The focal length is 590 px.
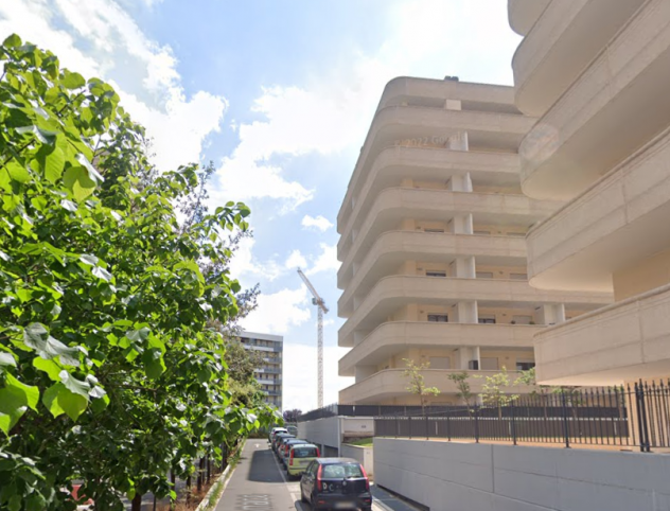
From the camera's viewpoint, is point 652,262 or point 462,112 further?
point 462,112

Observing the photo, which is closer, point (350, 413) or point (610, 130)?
point (610, 130)

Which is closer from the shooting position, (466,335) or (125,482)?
(125,482)

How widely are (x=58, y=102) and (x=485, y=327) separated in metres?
37.3

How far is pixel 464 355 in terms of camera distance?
4038cm

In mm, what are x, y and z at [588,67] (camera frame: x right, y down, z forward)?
(7123, -5279, 16641)

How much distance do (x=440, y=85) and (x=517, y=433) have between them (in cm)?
3723

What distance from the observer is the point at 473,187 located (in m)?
45.8

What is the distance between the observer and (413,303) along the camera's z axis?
1667 inches

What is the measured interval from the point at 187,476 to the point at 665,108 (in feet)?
49.7

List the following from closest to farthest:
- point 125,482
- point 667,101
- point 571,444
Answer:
1. point 125,482
2. point 571,444
3. point 667,101

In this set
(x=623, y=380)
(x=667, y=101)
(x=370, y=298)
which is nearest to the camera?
(x=667, y=101)

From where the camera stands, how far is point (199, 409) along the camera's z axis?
6906 mm

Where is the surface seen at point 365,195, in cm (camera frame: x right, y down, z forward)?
(242, -481, 4759)

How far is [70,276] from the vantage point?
4934 millimetres

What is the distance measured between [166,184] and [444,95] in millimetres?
40971

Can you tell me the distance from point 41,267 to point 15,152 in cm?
199

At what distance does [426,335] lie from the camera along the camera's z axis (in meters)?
40.3

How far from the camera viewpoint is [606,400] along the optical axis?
10.9 m

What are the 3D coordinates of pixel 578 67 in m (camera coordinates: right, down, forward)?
(8.05, -6.23, 19.62)

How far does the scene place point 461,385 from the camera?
36.6m

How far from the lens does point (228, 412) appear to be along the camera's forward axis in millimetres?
5621

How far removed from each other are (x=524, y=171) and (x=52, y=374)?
2016cm
